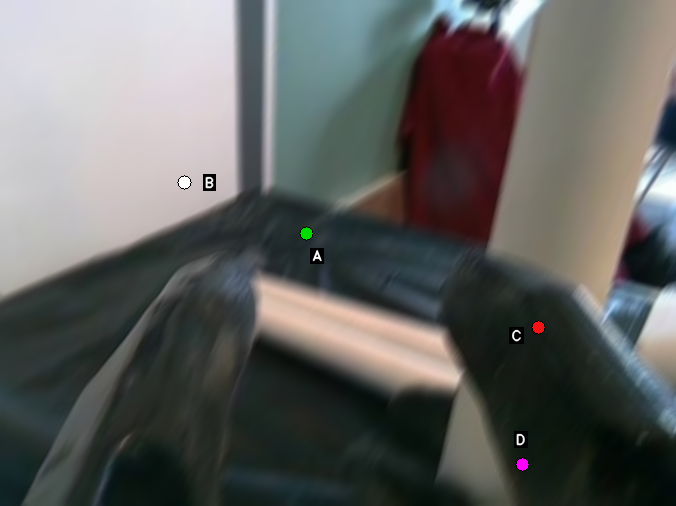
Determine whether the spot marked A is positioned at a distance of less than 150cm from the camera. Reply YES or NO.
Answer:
YES.
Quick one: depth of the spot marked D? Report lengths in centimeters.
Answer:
7.2cm.
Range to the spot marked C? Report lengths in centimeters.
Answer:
7.3cm.
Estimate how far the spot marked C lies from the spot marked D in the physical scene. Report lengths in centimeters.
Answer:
1.8cm.
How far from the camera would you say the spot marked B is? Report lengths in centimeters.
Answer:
78.3cm.
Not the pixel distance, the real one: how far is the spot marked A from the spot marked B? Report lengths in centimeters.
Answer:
19.8cm.
